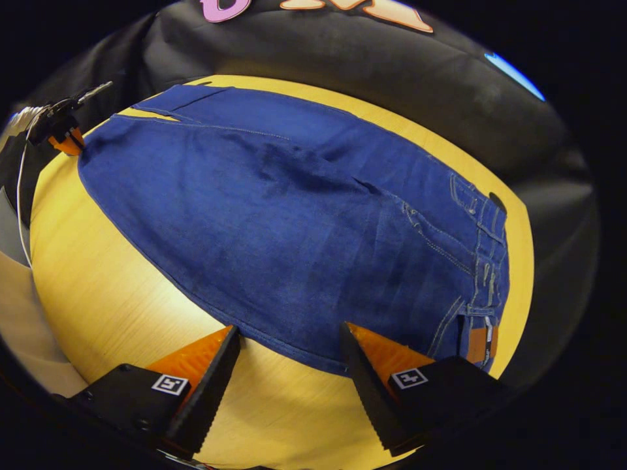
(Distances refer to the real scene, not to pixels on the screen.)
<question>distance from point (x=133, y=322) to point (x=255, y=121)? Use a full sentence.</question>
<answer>The straight-line distance between point (x=133, y=322) and point (x=255, y=121) is 33.6 centimetres.</answer>
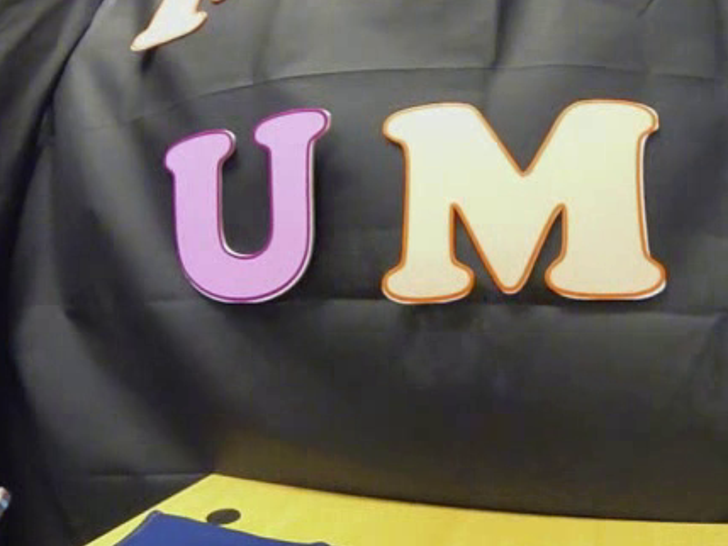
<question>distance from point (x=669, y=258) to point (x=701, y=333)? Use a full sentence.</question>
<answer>The straight-line distance between point (x=669, y=258) and point (x=701, y=333) is 11.3 centimetres.</answer>
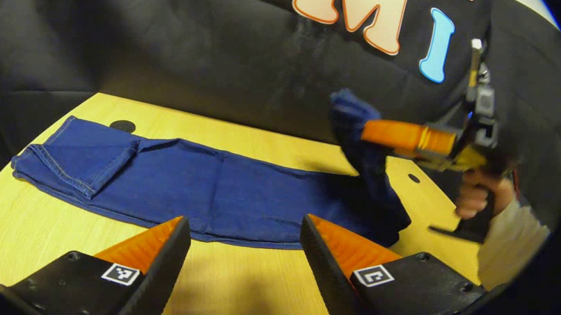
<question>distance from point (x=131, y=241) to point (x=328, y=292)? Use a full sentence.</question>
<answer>The straight-line distance between point (x=131, y=241) and point (x=328, y=292) is 10.7 centimetres.</answer>
